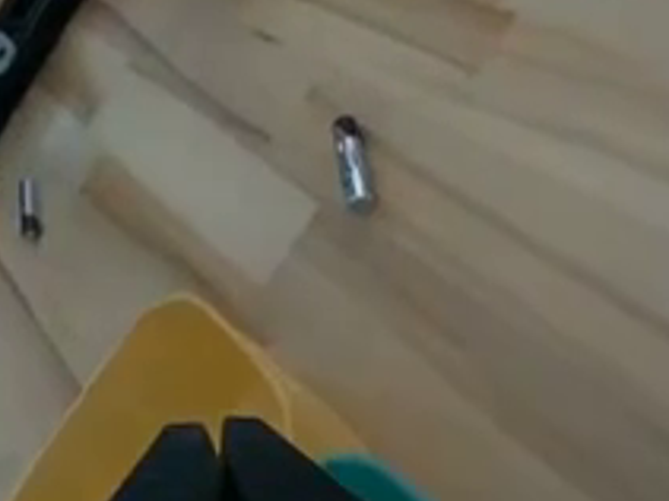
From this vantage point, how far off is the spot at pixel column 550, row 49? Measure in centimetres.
37.9
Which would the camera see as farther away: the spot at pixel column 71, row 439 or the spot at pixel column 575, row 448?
spot at pixel column 71, row 439
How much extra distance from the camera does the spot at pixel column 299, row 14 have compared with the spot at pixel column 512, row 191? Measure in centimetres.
12.1
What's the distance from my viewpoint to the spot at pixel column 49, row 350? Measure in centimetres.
51.1
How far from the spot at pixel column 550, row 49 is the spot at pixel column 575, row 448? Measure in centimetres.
14.2
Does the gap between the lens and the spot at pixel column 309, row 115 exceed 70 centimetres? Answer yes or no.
no
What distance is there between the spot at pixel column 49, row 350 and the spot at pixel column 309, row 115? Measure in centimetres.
18.2
